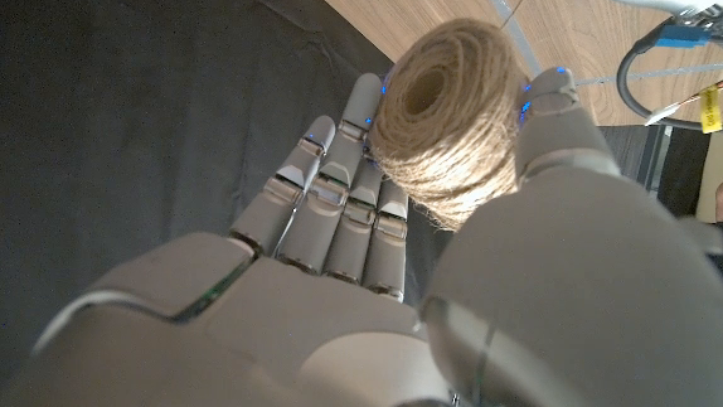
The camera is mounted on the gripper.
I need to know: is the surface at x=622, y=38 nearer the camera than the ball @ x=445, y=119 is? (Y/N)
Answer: N
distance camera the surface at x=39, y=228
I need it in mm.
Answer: 328 mm
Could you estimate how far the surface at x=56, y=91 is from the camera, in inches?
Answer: 12.7 in
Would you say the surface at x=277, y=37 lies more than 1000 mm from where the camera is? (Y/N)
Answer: N
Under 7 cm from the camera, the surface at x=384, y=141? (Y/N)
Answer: N
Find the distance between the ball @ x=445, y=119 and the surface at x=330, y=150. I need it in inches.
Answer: 1.9 in
